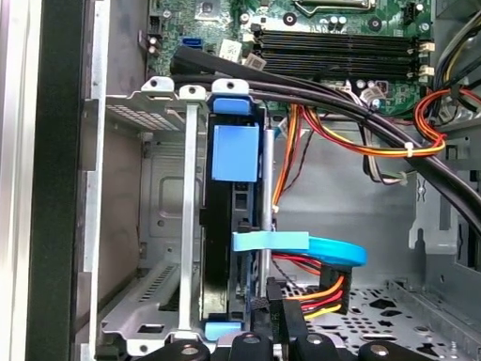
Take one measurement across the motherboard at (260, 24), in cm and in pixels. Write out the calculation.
Physical span: about 24.0 cm
Opposite edges: (149, 23), (430, 27)
Apparent span = sqrt((430 - 149)^2 + (27 - 23)^2) = 281 px
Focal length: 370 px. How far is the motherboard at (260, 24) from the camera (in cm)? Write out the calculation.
Distance = focal length * physical span / apparent span = 370 * 24.0 / 281 = 31.6 cm
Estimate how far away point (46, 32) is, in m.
0.156
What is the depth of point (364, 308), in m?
0.274
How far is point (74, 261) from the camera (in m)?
0.156
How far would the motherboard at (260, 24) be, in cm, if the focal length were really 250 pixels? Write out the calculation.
Distance = focal length * physical span / apparent span = 250 * 24.0 / 281 = 21.4 cm
